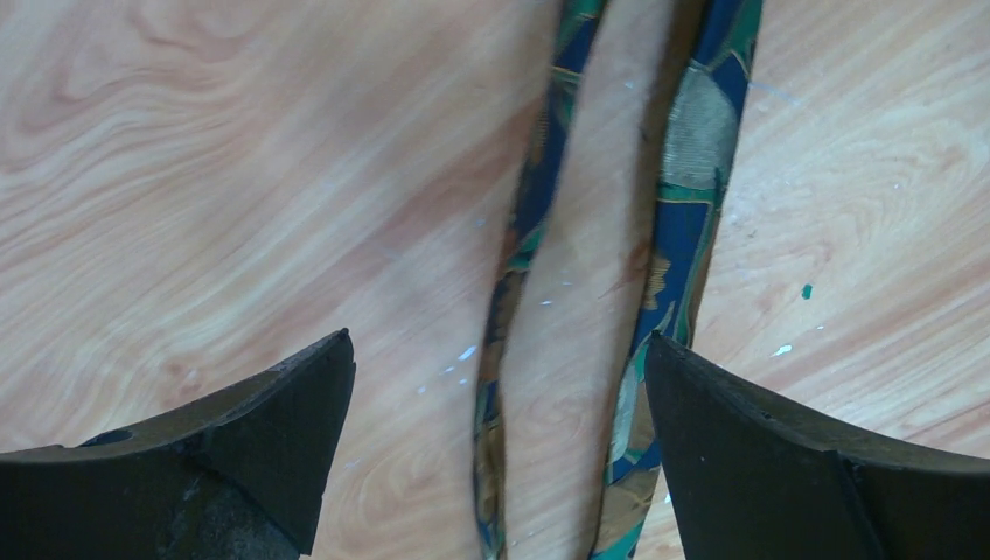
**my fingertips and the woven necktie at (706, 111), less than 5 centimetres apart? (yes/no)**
no

